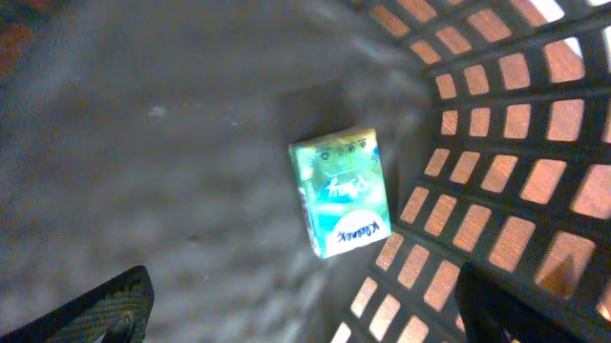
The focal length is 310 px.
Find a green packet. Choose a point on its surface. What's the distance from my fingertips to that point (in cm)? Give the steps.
Where the fingertips would meet: pixel (302, 281), depth ~ 9.5 cm
Green packet: pixel (336, 158), depth ~ 18.8 cm
Ahead = object depth - fingertip depth = 18.8 - 9.5 = 9.3 cm
Right of the fingertips ~ 1.9 cm
Down from the fingertips ~ -4.2 cm
Straight-line distance = sqrt(ahead**2 + right**2 + down**2) = sqrt(9.3**2 + 1.9**2 + (-4.2)**2) = 10.4 cm
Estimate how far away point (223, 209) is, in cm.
20.1
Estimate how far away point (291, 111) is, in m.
0.20
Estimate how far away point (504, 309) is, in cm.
7.3
